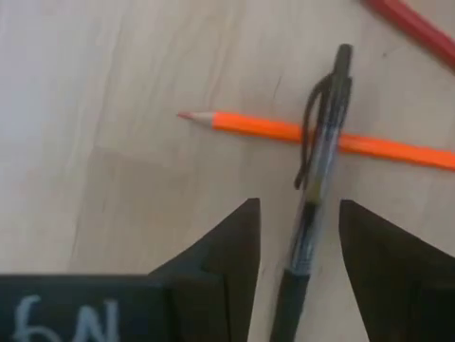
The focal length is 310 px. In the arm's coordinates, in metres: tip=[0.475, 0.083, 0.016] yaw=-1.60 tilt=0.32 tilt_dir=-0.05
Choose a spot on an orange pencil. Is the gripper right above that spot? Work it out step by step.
Orange pencil: pixel (421, 151)
Going straight down, the gripper lands at: (294, 212)
Error right in the picture ≈ 0.051 m
Error up in the picture ≈ 0.026 m
Picture right, in the arm's axes = (cos(yaw), sin(yaw)) = (cos(-1.60), sin(-1.60)) = (-0.029, -1.000)
Picture up, in the arm's axes = (-sin(yaw), cos(yaw)) = (1.000, -0.029)
Move = error right × picture right + error up × picture up = 0.051 × (-0.029, -1.000) + 0.026 × (1.000, -0.029) = (0.025, -0.052) m
Target = tip + move = (0.475, 0.083) + (0.025, -0.052) = (0.500, 0.031) m
Distance to move = √(0.025² + (-0.052)²) = 0.058 m
Lined up (within 0.02 m)? 0.058 ≥ 0.02, so no
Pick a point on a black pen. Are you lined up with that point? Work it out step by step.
Black pen: pixel (318, 151)
Going straight down, the gripper lands at: (294, 212)
Error right in the picture ≈ 0.009 m
Error up in the picture ≈ 0.025 m
Picture right, in the arm's axes = (cos(yaw), sin(yaw)) = (cos(-1.60), sin(-1.60)) = (-0.029, -1.000)
Picture up, in the arm's axes = (-sin(yaw), cos(yaw)) = (1.000, -0.029)
Move = error right × picture right + error up × picture up = 0.009 × (-0.029, -1.000) + 0.025 × (1.000, -0.029) = (0.025, -0.010) m
Target = tip + move = (0.475, 0.083) + (0.025, -0.010) = (0.500, 0.073) m
Distance to move = √(0.025² + (-0.010)²) = 0.027 m
Lined up (within 0.02 m)? 0.027 ≥ 0.02, so no
